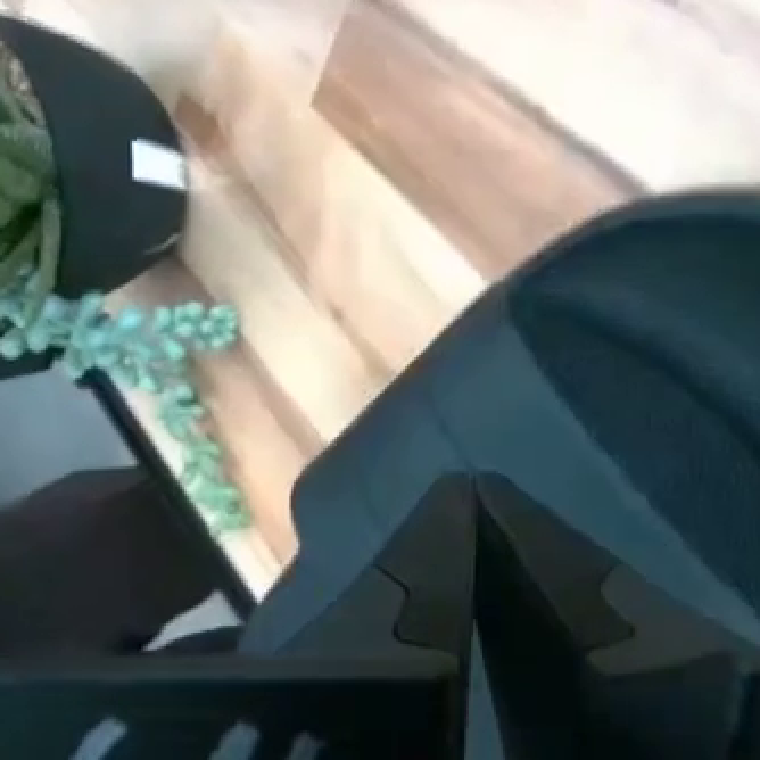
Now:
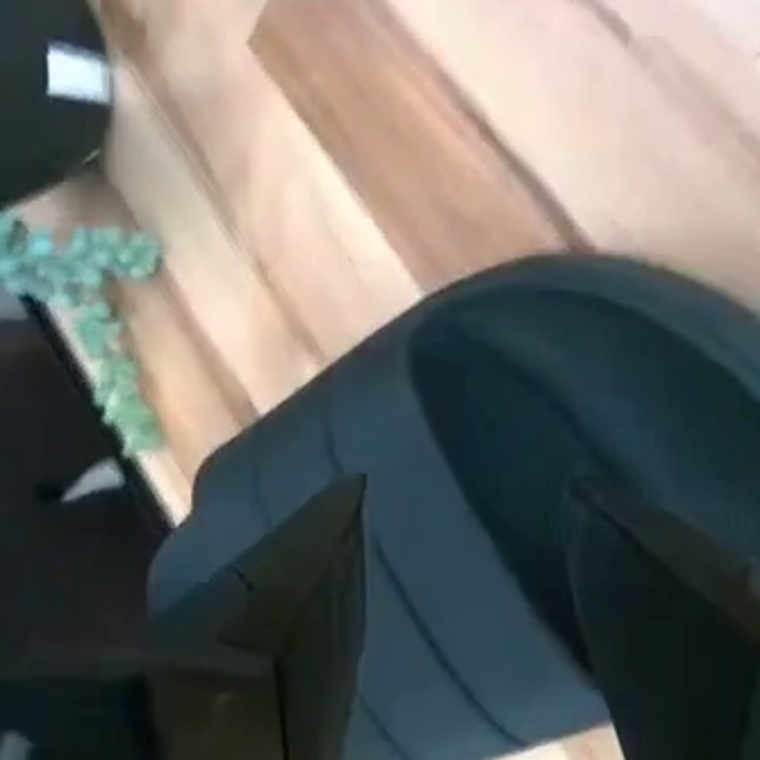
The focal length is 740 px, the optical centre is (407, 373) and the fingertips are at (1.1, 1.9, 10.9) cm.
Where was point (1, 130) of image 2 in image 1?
[92, 205]
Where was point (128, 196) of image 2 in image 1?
[206, 279]
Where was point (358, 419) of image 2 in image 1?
[466, 388]
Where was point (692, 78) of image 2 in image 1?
[742, 16]
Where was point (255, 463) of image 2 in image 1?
[358, 471]
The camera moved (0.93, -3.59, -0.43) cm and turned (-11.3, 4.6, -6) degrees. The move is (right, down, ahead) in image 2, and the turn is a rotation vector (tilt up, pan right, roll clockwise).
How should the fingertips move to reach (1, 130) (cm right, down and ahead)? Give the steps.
Match in image 1: (92, 205)
Lens distortion: small
Without the rotation = (92, 205) rotated by (11.3, -4.6, 6) degrees = (22, -8)
Parallax in y = -8 − 130 = -138 px
Pixels from centre = -8 − 373 = -381 px
Depth = (focal length × move down − pixels from centre × move ahead) ÷ parallax = (740 × (-3.59) − (-381) × (-0.43)) ÷ (-138) = (-2656.6 − 163.83) ÷ (-138) = -2820.43 ÷ (-138) = 20.4 cm
Right of the camera = (x − centre x) × depth ÷ focal length = (1 − 407) × 20.4 ÷ 740 = -11.2 cm
Down from the camera = (y − centre y) × depth ÷ focal length = (130 − 373) × 20.4 ÷ 740 = -6.7 cm
Offset = (right, down, depth) − fingertips = (-11.2, -6.7, 20.4) − (1.1, 1.9, 10.9) = (-12.3, -8.6, 9.5) cm
Between the fingers? no
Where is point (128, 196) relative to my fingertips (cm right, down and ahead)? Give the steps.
Match in image 1: (206, 279)
Lens distortion: small
Without the rotation = (206, 279) rotated by (11.3, -4.6, 6) degrees = (149, 95)
Parallax in y = 95 − 196 = -101 px
Pixels from centre = 95 − 373 = -278 px
Depth = (focal length × move down − pixels from centre × move ahead) ÷ parallax = (740 × (-3.59) − (-278) × (-0.43)) ÷ (-101) = (-2656.6 − 119.54) ÷ (-101) = -2776.14 ÷ (-101) = 27.5 cm
Right of the camera = (x − centre x) × depth ÷ focal length = (128 − 407) × 27.5 ÷ 740 = -10.4 cm
Down from the camera = (y − centre y) × depth ÷ focal length = (196 − 373) × 27.5 ÷ 740 = -6.6 cm
Offset = (right, down, depth) − fingertips = (-10.4, -6.6, 27.5) − (1.1, 1.9, 10.9) = (-11.5, -8.5, 16.6) cm
Between the fingers? no
